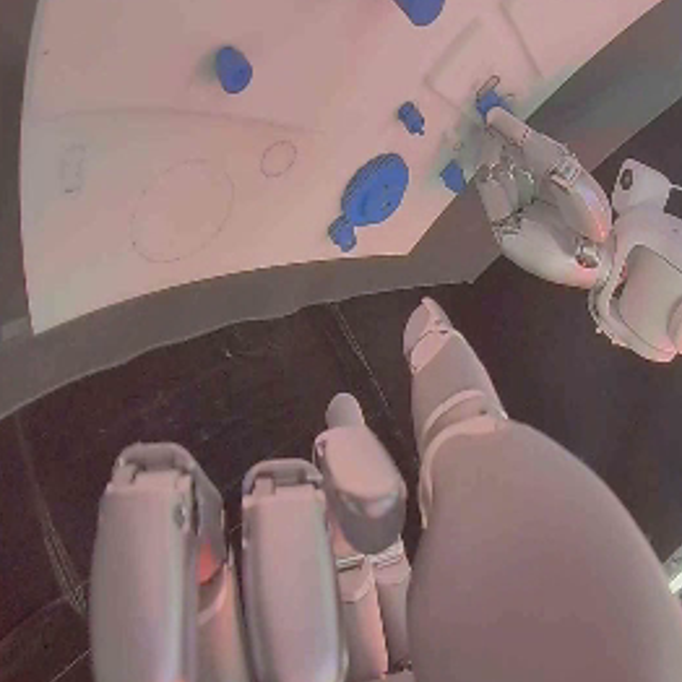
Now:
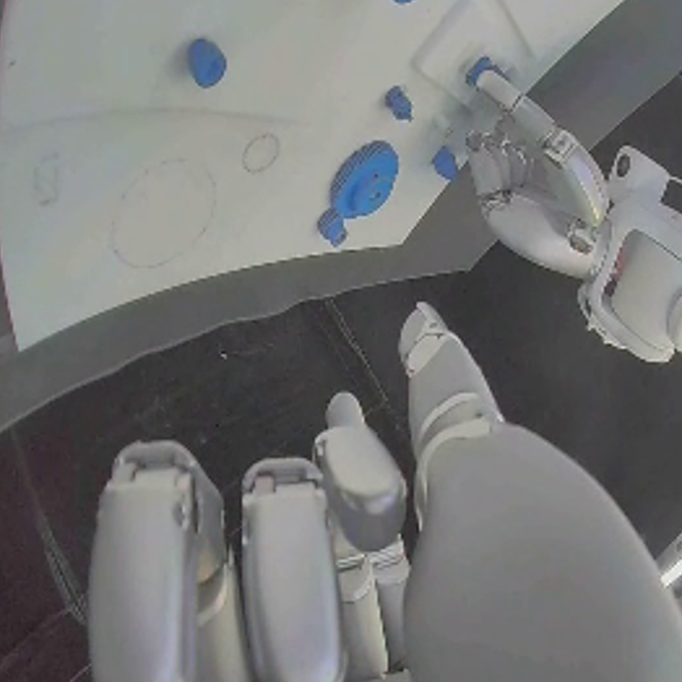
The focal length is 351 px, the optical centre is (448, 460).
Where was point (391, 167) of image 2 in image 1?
[402, 178]
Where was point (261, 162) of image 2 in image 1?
[278, 168]
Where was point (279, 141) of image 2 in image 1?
[296, 149]
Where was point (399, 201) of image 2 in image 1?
[408, 211]
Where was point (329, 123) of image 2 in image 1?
[344, 134]
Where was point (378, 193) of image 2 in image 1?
[389, 203]
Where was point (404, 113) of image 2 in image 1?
[416, 127]
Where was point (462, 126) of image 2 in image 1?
[471, 143]
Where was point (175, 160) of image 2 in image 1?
[197, 160]
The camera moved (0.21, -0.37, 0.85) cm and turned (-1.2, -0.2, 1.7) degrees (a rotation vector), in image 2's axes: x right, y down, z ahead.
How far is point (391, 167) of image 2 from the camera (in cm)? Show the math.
Same point in image 1: (402, 178)
Lens distortion: too large to triangulate
Estimated depth: about 24.2 cm
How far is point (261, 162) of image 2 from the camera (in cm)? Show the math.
Same point in image 1: (278, 168)
Lens distortion: too large to triangulate
Estimated depth: about 16.4 cm
